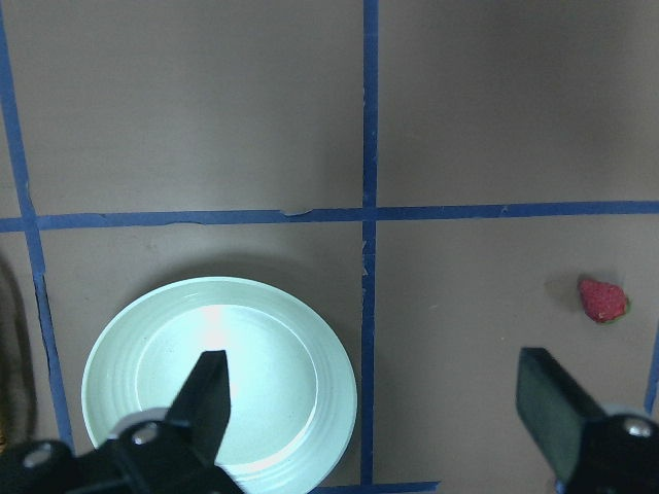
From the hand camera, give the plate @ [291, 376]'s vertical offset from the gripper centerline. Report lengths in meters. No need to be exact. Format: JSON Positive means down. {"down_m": 0.10}
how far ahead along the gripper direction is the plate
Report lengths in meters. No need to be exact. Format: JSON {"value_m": 0.19}
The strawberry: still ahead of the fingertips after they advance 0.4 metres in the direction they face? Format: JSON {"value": false}
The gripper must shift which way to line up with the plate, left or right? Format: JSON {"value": "left"}
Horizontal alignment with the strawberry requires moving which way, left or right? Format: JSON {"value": "right"}
